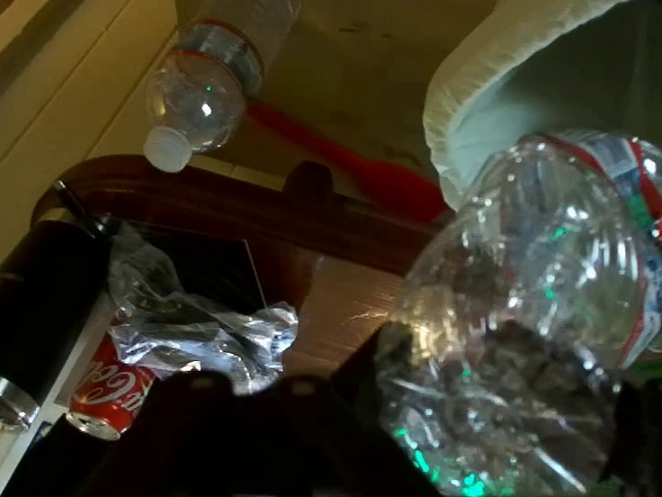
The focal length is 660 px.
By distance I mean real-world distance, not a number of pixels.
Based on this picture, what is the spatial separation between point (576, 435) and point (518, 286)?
1.23 inches

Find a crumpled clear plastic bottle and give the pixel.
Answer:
(513,311)

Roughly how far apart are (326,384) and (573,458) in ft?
0.171

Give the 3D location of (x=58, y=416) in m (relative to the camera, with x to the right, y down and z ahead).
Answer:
(-0.265, 0.163, 0.631)

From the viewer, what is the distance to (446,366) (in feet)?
0.448

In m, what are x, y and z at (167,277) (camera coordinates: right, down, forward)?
(-0.130, 0.024, 0.524)

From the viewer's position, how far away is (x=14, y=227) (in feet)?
2.288

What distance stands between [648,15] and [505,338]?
344mm

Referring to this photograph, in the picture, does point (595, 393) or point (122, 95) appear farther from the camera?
point (122, 95)

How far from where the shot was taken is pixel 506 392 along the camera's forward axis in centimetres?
13.3

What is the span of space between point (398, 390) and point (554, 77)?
0.279 meters

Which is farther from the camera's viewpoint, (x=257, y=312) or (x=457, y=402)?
(x=257, y=312)

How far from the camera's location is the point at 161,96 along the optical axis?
418 millimetres

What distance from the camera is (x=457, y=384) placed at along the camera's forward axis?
0.136m

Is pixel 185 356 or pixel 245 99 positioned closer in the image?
pixel 245 99

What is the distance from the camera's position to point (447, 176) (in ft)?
1.111

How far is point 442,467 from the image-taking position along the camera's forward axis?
138mm

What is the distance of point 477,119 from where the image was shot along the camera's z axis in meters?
0.317
